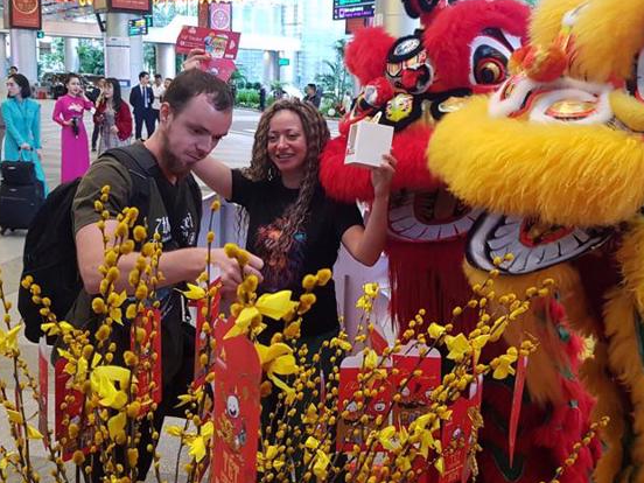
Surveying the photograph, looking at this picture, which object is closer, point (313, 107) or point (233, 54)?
point (313, 107)

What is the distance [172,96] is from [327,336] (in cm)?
77

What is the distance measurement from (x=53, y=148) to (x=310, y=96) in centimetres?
560

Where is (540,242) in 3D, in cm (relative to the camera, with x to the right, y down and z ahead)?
(44, 0, 141)

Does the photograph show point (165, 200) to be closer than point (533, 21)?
No

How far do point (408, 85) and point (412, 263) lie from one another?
1.56 ft

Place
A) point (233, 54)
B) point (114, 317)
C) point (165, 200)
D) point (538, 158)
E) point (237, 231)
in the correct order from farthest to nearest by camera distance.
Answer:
1. point (233, 54)
2. point (237, 231)
3. point (165, 200)
4. point (538, 158)
5. point (114, 317)

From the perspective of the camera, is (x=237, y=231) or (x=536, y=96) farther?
(x=237, y=231)

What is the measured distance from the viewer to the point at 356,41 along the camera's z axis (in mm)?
2082

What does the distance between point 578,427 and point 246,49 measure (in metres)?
36.0

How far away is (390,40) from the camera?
2024 mm

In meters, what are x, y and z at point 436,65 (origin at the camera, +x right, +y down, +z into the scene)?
(0.30, -0.46, 1.83)

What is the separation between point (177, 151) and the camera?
67.3 inches

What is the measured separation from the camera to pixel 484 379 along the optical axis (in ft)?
6.15

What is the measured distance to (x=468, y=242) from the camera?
1551 millimetres

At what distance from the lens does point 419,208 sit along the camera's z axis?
72.6 inches

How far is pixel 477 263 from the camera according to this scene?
1.51 metres

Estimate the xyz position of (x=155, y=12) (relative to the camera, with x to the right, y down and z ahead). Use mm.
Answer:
(-8384, -11564, 34965)

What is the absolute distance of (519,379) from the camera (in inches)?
58.4

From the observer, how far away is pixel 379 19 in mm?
7056

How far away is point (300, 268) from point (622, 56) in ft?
3.23

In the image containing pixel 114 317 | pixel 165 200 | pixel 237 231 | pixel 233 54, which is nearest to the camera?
pixel 114 317

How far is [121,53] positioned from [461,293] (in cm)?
1267
